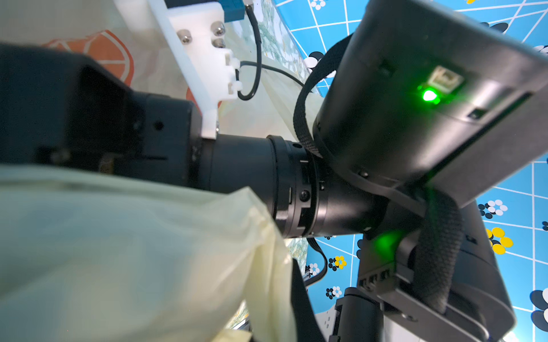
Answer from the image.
lens-to-point x=236, y=63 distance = 114mm
straight-line distance point x=333, y=271 to point x=396, y=320 = 787mm
viewer distance to point x=306, y=212 = 103mm
